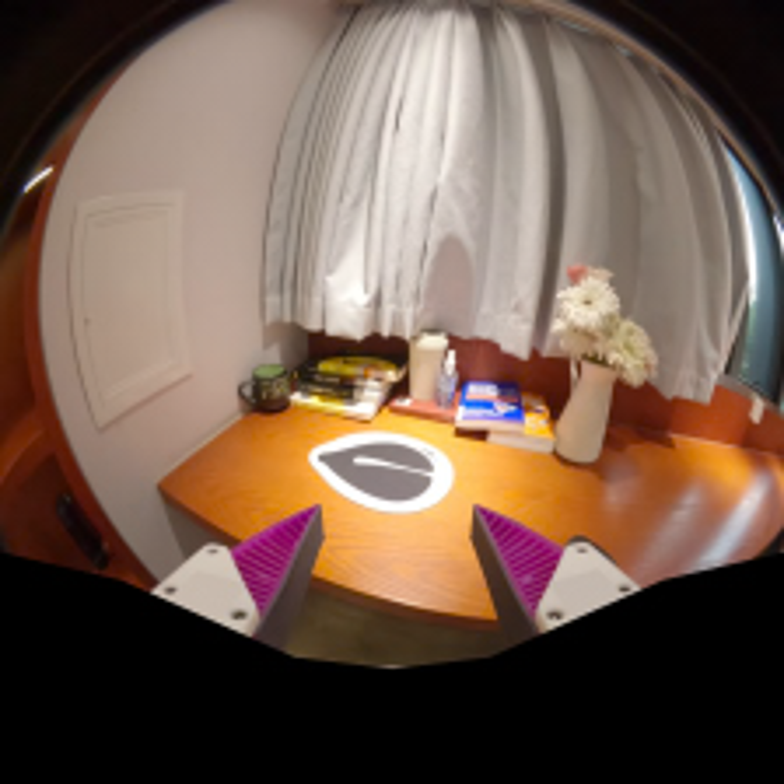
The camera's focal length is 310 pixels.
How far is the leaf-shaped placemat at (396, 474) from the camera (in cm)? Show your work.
Real span: about 25.1 cm
Edge pixels: (312, 465), (451, 480)
Apparent span = sqrt((451 - 312)^2 + (480 - 465)^2) = 140 px
Depth = focal length * real span / apparent span = 310 * 25.1 / 140 = 55.6 cm
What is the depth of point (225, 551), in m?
0.094
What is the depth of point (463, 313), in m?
0.679
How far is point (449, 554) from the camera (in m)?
0.374
